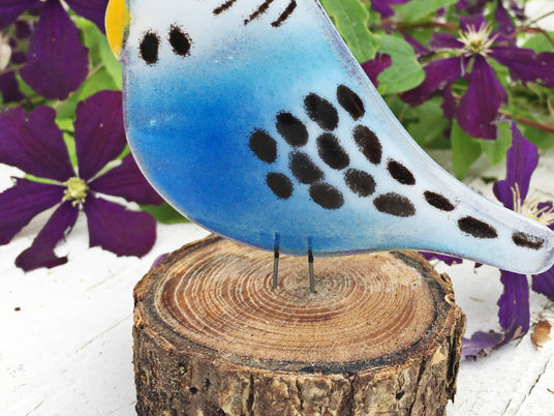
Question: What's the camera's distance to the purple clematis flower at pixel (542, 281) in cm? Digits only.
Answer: 25.0

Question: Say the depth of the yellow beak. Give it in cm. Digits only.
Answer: 20.4

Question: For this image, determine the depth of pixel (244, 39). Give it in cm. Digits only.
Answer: 19.7

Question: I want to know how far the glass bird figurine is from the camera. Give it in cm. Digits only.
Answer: 19.8

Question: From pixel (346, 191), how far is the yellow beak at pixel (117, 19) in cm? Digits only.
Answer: 5.8

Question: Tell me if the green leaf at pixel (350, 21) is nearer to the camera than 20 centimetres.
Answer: No.

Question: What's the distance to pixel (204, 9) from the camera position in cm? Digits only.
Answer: 19.6

